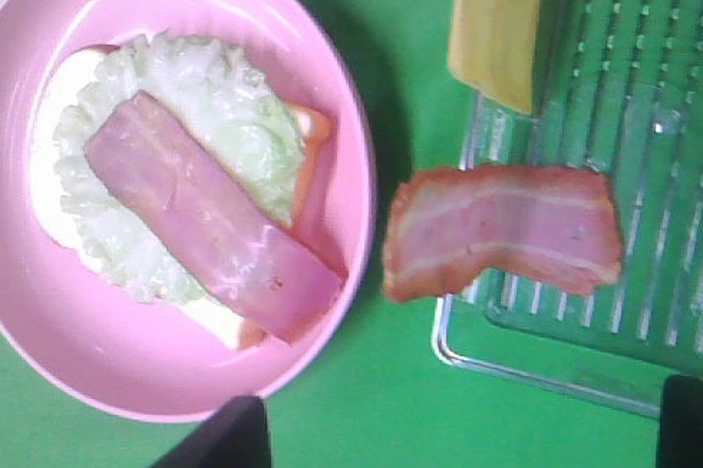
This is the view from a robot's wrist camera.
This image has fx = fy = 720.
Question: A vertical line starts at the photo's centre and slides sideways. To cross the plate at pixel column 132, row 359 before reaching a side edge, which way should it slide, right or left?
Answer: Left

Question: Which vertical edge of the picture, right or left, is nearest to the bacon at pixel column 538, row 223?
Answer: Right

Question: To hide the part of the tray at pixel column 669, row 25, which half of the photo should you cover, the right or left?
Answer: Right

